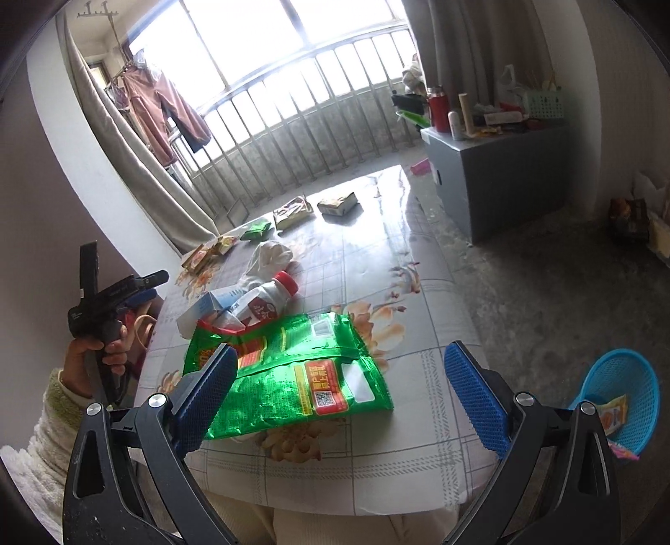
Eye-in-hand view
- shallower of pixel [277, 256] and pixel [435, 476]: Pixel [435, 476]
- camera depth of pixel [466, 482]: 143 millimetres
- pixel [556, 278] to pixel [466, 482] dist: 835 millimetres
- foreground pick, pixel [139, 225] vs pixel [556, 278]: Pixel [556, 278]
